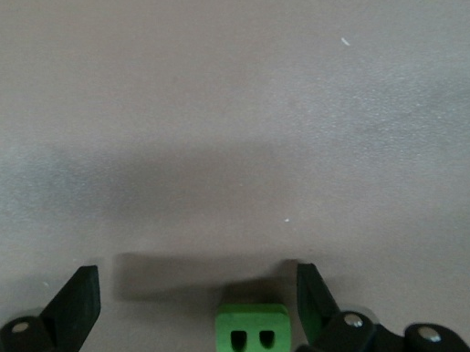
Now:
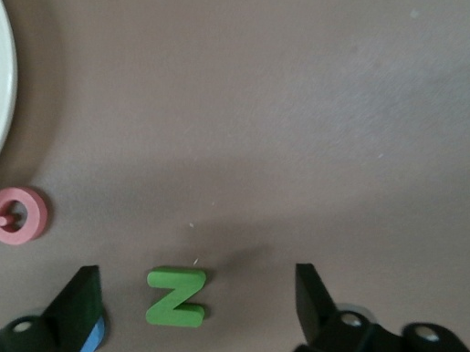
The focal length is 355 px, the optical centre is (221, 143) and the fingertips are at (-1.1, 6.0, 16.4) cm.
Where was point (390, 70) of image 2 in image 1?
[307, 112]
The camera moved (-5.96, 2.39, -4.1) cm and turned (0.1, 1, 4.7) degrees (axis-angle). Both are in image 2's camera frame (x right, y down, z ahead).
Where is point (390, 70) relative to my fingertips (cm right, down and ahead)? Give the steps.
Match in image 1: (307, 112)
Lens distortion: small
Without the rotation = (307, 112) rotated by (-0.1, -1, -4.7) degrees = (298, 106)
Parallax in x = 298 - 390 = -92 px
Pixels from centre = 298 - 221 = 77 px
Depth = (focal length * move right - pixels from centre * move ahead) / parallax = (355 * (-5.96) - 77 * (-4.1)) / (-92) = (-2115.8 - (-315.7)) / (-92) = -1800.1 / (-92) = 19.6 cm
Right of the camera = (x - centre x) * depth / focal length = (390 - 221) * 19.6 / 355 = 9.3 cm
Down from the camera = (y - centre y) * depth / focal length = (70 - 143) * 19.6 / 355 = -4.0 cm
From the fingertips = (right, down, depth) - fingertips = (9.3, -4.0, 19.6) - (-1.1, 6.0, 16.4) = (10.4, -10.0, 3.2) cm
Between the fingers? no
